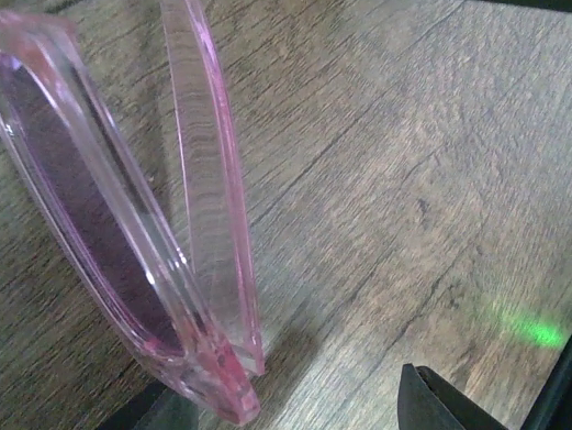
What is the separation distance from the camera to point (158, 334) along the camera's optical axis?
93mm

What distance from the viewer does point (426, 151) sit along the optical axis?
0.133m

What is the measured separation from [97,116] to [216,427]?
0.075m

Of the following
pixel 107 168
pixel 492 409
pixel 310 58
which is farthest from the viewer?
pixel 492 409

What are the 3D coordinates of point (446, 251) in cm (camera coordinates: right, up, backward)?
(5.2, -1.2, -13.8)

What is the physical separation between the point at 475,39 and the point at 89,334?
0.470 ft

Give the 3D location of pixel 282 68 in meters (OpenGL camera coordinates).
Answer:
(-0.001, 0.036, -0.109)

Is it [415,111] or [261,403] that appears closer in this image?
[261,403]

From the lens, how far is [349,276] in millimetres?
120

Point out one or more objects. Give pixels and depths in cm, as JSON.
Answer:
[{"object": "translucent pink sunglasses", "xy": [103, 189], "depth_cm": 8.8}]

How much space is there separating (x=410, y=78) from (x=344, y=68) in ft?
0.079

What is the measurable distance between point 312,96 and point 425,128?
0.135 ft

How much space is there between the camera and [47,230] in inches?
3.32

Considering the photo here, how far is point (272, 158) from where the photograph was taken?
10.8 cm

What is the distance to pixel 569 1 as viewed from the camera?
0.267ft

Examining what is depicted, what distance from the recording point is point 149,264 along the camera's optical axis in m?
0.092

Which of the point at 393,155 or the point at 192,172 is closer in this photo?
the point at 192,172

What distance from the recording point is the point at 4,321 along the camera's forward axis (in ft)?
0.266
